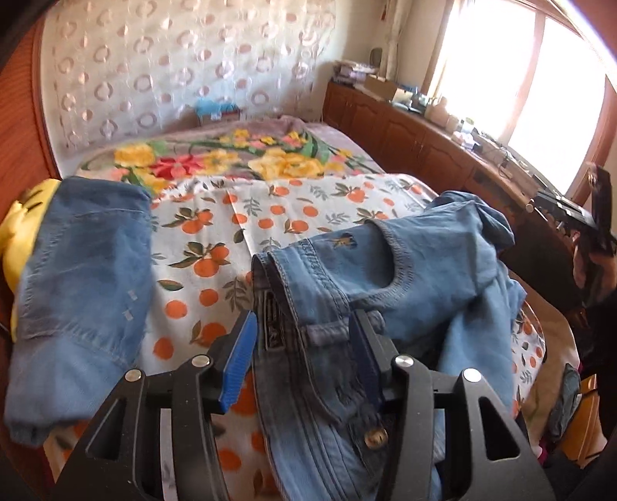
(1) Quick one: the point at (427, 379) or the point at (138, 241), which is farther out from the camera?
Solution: The point at (138, 241)
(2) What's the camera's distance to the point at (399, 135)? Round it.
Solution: Approximately 148 cm
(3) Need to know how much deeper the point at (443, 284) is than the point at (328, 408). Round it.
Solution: Approximately 4 cm
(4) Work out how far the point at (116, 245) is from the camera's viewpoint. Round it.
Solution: Approximately 17 cm
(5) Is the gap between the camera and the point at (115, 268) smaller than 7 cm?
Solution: No
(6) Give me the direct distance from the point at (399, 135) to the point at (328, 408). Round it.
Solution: Approximately 181 cm
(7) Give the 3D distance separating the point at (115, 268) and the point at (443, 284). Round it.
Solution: Approximately 29 cm
